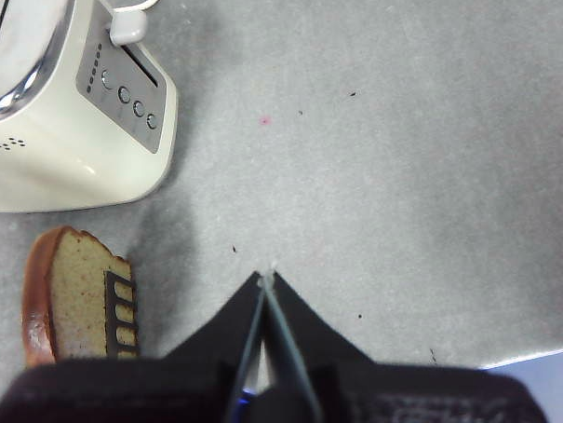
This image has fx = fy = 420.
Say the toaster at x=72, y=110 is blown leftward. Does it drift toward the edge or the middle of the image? the edge
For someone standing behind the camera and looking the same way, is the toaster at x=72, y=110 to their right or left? left
